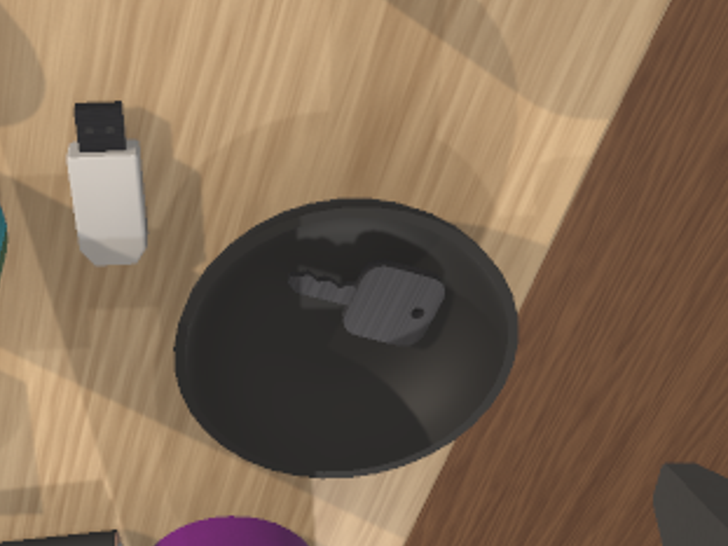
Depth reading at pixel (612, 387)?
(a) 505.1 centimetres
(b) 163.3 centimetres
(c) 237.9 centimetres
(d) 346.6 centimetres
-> (b) 163.3 centimetres
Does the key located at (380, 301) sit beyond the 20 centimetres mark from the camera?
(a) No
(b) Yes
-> (b) Yes
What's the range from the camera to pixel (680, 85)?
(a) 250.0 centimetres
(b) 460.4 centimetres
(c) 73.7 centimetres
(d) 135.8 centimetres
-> (d) 135.8 centimetres
